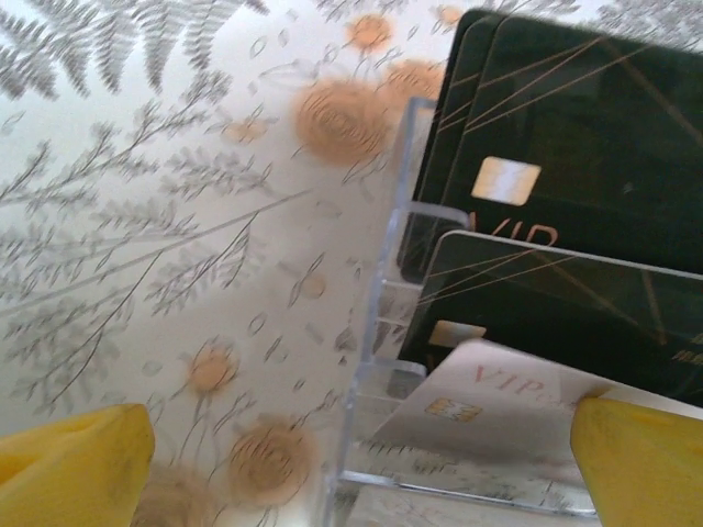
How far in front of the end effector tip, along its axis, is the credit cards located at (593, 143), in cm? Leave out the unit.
1.6
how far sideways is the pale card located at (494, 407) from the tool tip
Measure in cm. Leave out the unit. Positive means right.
3.1
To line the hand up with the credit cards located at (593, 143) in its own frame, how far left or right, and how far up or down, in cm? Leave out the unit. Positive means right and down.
[4.5, -5.7]
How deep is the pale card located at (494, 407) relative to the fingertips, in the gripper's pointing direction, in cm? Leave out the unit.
0.6
